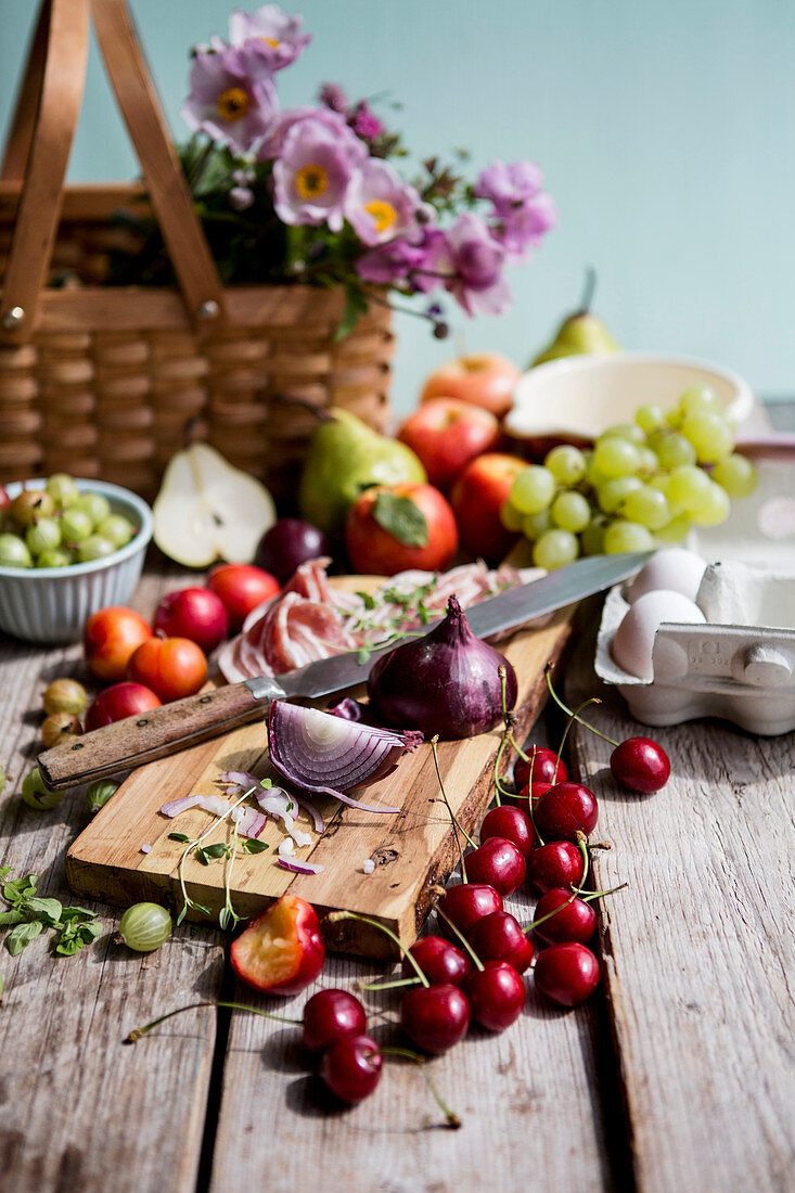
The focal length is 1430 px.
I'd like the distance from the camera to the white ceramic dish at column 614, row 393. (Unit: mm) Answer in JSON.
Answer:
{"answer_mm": 968}
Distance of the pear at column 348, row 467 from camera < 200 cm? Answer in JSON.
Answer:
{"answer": true}
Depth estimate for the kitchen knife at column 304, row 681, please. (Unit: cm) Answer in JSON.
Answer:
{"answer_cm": 70.0}
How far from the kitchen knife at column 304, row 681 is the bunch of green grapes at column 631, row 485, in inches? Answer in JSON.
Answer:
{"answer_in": 9.3}
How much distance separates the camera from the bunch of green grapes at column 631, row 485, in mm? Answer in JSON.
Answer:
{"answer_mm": 811}
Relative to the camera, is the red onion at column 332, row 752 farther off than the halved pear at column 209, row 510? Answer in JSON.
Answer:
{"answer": false}
